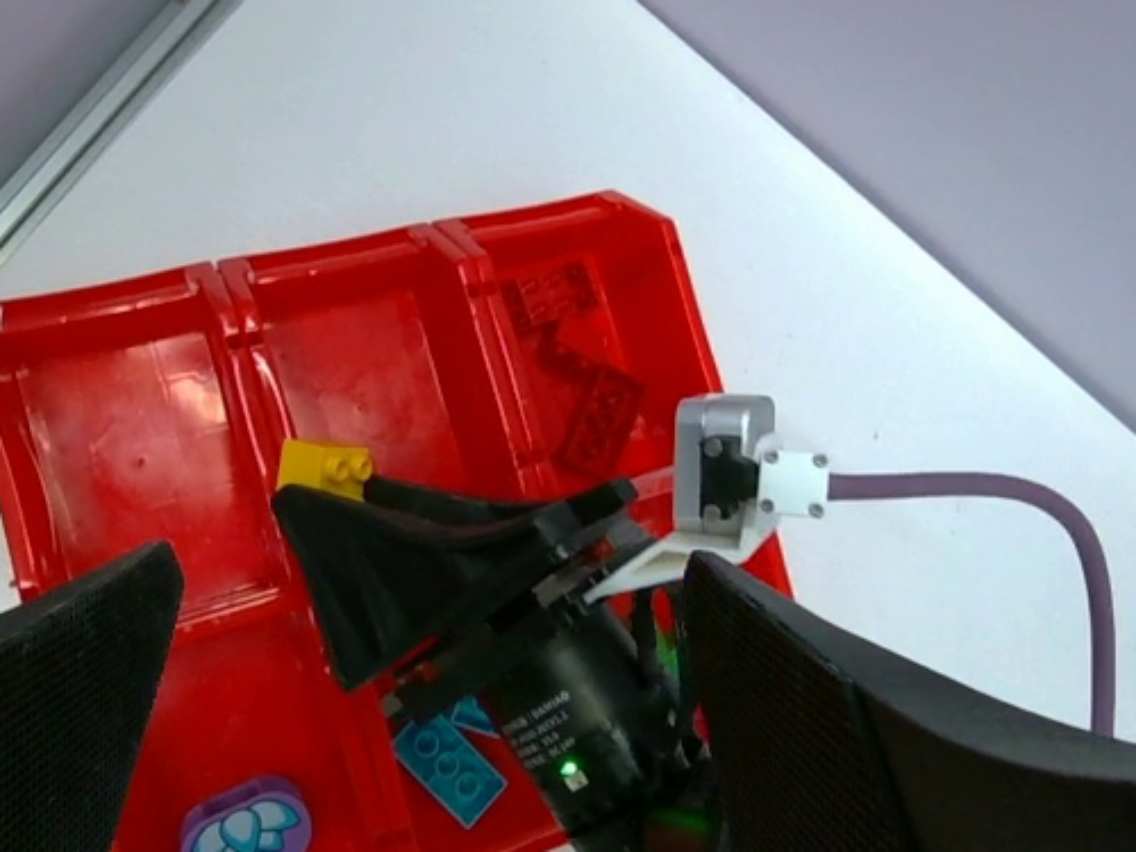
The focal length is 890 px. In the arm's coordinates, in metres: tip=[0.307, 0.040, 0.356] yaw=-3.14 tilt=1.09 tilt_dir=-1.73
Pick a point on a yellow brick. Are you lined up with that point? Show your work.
Yellow brick: pixel (326, 464)
Where the gripper would land if lowered vertically: (304, 588)
Error right in the picture: about 0.008 m
Error up in the picture: about 0.049 m
Picture right, in the arm's axes = (cos(yaw), sin(yaw)) = (cos(-3.14), sin(-3.14)) = (-1.000, -0.002)
Picture up, in the arm's axes = (-sin(yaw), cos(yaw)) = (0.002, -1.000)
Move = error right * picture right + error up * picture up = 0.008 * (-1.000, -0.002) + 0.049 * (0.002, -1.000) = (-0.008, -0.049) m
Goal = tip + move = (0.307, 0.040) + (-0.008, -0.049) = (0.299, -0.009) m
Distance to move = sqrt((-0.008)^2 + (-0.049)^2) = 0.050 m
Lined up (within 0.02 m)? 0.050 >= 0.02, so no
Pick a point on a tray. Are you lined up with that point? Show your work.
Tray: pixel (114, 426)
Where the gripper would land if lowered vertically: (304, 588)
Error right in the picture: about -0.084 m
Error up in the picture: about 0.086 m
Picture right, in the arm's axes = (cos(yaw), sin(yaw)) = (cos(-3.14), sin(-3.14)) = (-1.000, -0.002)
Picture up, in the arm's axes = (-sin(yaw), cos(yaw)) = (0.002, -1.000)
Move = error right * picture right + error up * picture up = -0.084 * (-1.000, -0.002) + 0.086 * (0.002, -1.000) = (0.084, -0.086) m
Goal = tip + move = (0.307, 0.040) + (0.084, -0.086) = (0.391, -0.046) m
Distance to move = sqrt(0.084^2 + (-0.086)^2) = 0.120 m
Lined up (within 0.02 m)? 0.120 >= 0.02, so no
